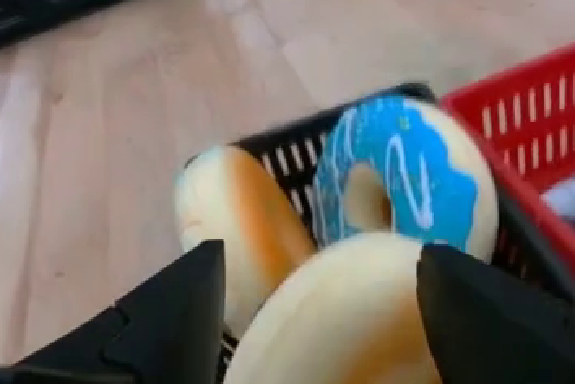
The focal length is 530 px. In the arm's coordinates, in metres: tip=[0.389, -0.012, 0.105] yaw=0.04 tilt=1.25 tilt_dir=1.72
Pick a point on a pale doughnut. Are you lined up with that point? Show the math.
Pale doughnut: at (325, 344)
Where the gripper would land if lowered straight down: (345, 331)
Offset right in the picture ≈ -0.005 m
Offset up in the picture ≈ -0.002 m
Picture right, in the arm's axes = (cos(yaw), sin(yaw)) = (cos(0.04), sin(0.04)) = (0.999, 0.040)
Picture up, in the arm's axes = (-sin(yaw), cos(yaw)) = (-0.040, 0.999)
Move = offset right × picture right + offset up × picture up = -0.005 × (0.999, 0.040) + (-0.002) × (-0.040, 0.999) = (-0.005, -0.002) m
Goal = tip + move = (0.389, -0.012) + (-0.005, -0.002) = (0.384, -0.014) m
Length of the move = √((-0.005)² + (-0.002)²) = 0.005 m
Lined up (within 0.02 m)? 0.005 < 0.02, so yes
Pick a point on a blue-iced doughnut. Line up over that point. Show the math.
Blue-iced doughnut: at (400, 192)
Where the gripper would land if lowered straight down: (345, 331)
Offset right in the picture ≈ 0.022 m
Offset up in the picture ≈ 0.061 m
Picture right, in the arm's axes = (cos(yaw), sin(yaw)) = (cos(0.04), sin(0.04)) = (0.999, 0.040)
Picture up, in the arm's axes = (-sin(yaw), cos(yaw)) = (-0.040, 0.999)
Move = offset right × picture right + offset up × picture up = 0.022 × (0.999, 0.040) + 0.061 × (-0.040, 0.999) = (0.020, 0.062) m
Goal = tip + move = (0.389, -0.012) + (0.020, 0.062) = (0.409, 0.050) m
Length of the move = √(0.020² + 0.062²) = 0.065 m
Lined up already (within 0.02 m)? 0.065 ≥ 0.02, so no
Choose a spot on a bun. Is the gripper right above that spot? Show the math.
Bun: at (239, 228)
Where the gripper would land if lowered straight down: (345, 331)
Offset right in the picture ≈ -0.033 m
Offset up in the picture ≈ 0.052 m
Picture right, in the arm's axes = (cos(yaw), sin(yaw)) = (cos(0.04), sin(0.04)) = (0.999, 0.040)
Picture up, in the arm's axes = (-sin(yaw), cos(yaw)) = (-0.040, 0.999)
Move = offset right × picture right + offset up × picture up = -0.033 × (0.999, 0.040) + 0.052 × (-0.040, 0.999) = (-0.035, 0.051) m
Goal = tip + move = (0.389, -0.012) + (-0.035, 0.051) = (0.354, 0.039) m
Length of the move = √((-0.035)² + 0.051²) = 0.062 m
Lined up (within 0.02 m)? 0.062 ≥ 0.02, so no
